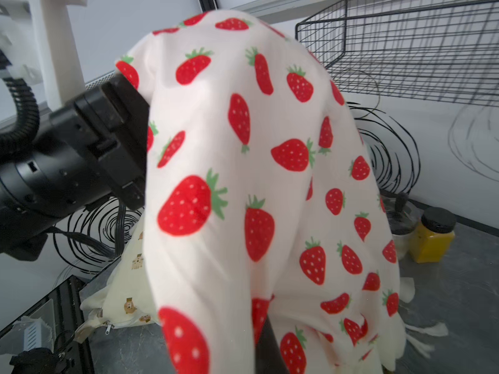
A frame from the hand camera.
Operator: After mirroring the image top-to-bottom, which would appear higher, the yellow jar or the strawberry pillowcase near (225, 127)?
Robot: the yellow jar
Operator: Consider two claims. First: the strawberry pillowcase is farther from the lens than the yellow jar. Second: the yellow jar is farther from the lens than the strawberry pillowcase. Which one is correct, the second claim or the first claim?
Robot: the second claim
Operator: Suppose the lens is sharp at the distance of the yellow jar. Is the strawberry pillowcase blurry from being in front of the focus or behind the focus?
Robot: in front of the focus
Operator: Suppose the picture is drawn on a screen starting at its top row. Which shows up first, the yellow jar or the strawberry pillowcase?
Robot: the strawberry pillowcase
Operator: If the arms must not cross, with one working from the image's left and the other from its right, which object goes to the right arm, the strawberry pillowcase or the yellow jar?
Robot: the yellow jar
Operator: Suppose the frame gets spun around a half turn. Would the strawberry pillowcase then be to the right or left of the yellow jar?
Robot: right
